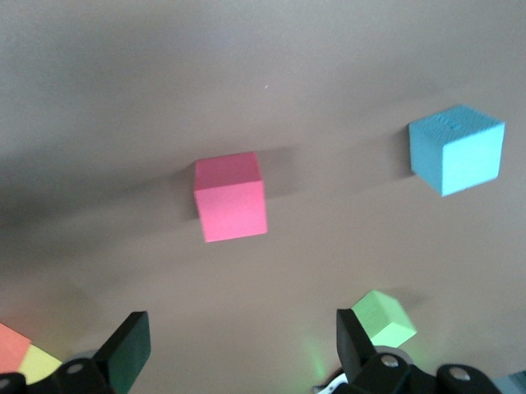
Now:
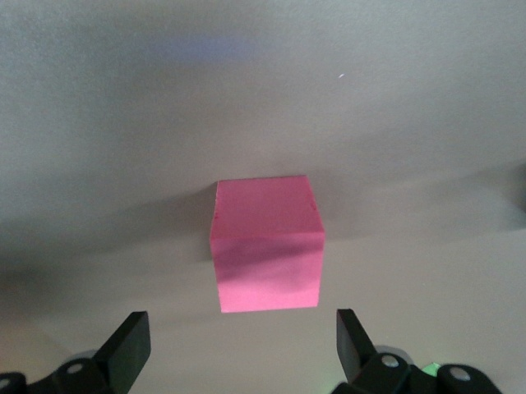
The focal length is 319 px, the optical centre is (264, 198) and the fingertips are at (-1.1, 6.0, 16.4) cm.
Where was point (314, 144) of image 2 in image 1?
[256, 130]
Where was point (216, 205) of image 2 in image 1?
[196, 173]
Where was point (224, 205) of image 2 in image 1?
[202, 173]
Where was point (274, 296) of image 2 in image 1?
[239, 226]
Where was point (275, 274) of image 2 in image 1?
[238, 211]
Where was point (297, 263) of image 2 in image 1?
[250, 202]
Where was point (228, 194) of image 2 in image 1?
[204, 166]
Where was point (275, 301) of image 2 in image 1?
[240, 230]
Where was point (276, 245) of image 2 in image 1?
[236, 192]
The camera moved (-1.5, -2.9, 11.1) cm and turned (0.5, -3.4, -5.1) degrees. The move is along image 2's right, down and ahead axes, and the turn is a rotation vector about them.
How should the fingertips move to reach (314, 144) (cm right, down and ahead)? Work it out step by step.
Match in image 1: (256, 130)
Lens distortion: small
Without the rotation = (256, 130) rotated by (-0.5, 3.4, 5.1) degrees = (281, 133)
Disparity in x = 281 − 314 = -33 px
Pixels from centre = 281 − 264 = 17 px
Depth = (focal length × move right − pixels from centre × move ahead) / disparity = (319 × (-1.5) − 17 × 11.1) / (-33) = (-478.5 − 188.7) / (-33) = -667.2 / (-33) = 20.2 cm
Right of the camera = (x − centre x) × depth / focal length = (314 − 264) × 20.2 / 319 = 3.2 cm
Down from the camera = (y − centre y) × depth / focal length = (144 − 198) × 20.2 / 319 = -3.4 cm
Offset = (right, down, depth) − fingertips = (3.2, -3.4, 20.2) − (-1.1, 6.0, 16.4) = (4.3, -9.4, 3.8) cm
Between the fingers? no
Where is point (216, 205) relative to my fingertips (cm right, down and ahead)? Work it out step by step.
Match in image 1: (196, 173)
Lens distortion: small
Without the rotation = (196, 173) rotated by (-0.5, 3.4, 5.1) degrees = (218, 171)
Disparity in y = 171 − 205 = -34 px
Pixels from centre = 171 − 198 = -27 px
Depth = (focal length × move down − pixels from centre × move ahead) / disparity = (319 × (-2.9) − (-27) × 11.1) / (-34) = (-925.1 − (-299.7)) / (-34) = -625.4 / (-34) = 18.4 cm
Right of the camera = (x − centre x) × depth / focal length = (216 − 264) × 18.4 / 319 = -2.8 cm
Down from the camera = (y − centre y) × depth / focal length = (205 − 198) × 18.4 / 319 = 0.4 cm
Offset = (right, down, depth) − fingertips = (-2.8, 0.4, 18.4) − (-1.1, 6.0, 16.4) = (-1.7, -5.6, 2.0) cm
Between the fingers? no
